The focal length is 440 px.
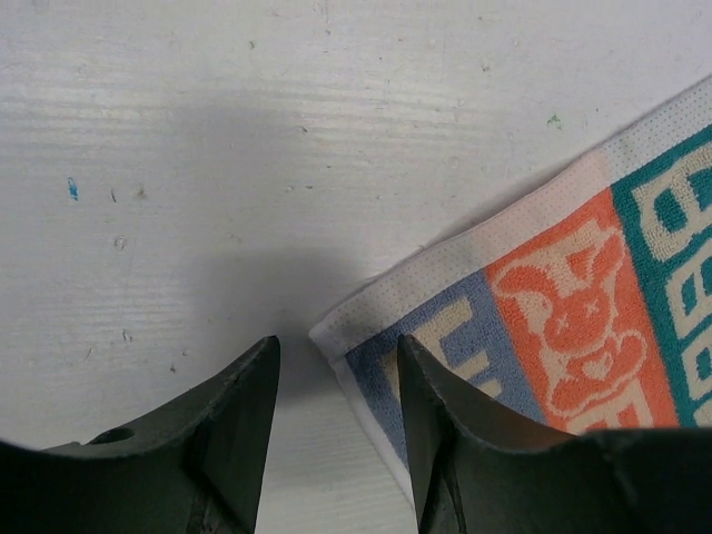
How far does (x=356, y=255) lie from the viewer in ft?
0.49

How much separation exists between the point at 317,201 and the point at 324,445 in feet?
0.30

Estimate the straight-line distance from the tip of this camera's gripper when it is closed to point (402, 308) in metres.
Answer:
0.03

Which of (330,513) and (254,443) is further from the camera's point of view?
(330,513)

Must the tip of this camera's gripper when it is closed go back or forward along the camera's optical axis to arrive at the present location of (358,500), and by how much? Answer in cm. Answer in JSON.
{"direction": "forward", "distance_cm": 2.9}

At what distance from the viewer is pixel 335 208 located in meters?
0.14

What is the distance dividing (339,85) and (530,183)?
0.08 m

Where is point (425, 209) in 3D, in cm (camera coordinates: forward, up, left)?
(15.1, 2.1, -2.2)

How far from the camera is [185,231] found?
0.441 feet

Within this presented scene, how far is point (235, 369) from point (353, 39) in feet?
0.34

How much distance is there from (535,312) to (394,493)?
0.10 m

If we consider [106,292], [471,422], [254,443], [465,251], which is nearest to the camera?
[471,422]

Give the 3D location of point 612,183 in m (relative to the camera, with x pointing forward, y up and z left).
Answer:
(0.166, 0.034, -0.096)

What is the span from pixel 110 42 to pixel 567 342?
0.19m

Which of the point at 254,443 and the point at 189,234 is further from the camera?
the point at 189,234

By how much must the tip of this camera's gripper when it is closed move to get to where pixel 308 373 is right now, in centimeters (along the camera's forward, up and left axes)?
(0.9, -1.3, 1.2)

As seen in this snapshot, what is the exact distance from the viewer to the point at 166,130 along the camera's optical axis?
0.13 meters

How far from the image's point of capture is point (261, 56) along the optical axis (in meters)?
0.13

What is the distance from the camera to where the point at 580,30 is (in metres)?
0.15

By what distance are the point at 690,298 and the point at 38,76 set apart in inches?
9.97

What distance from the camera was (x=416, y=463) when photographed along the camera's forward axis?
0.11 metres

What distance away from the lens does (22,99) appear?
11.6 cm

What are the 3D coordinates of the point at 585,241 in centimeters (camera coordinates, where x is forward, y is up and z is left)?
(16.9, 1.1, -8.7)

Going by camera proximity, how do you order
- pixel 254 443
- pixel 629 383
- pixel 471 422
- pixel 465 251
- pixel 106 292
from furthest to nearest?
pixel 629 383
pixel 465 251
pixel 106 292
pixel 254 443
pixel 471 422

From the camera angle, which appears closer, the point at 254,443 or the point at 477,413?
the point at 477,413

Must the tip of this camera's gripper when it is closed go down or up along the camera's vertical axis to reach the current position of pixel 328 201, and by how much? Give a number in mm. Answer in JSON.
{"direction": "up", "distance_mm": 47}

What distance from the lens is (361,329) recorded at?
15.7 centimetres
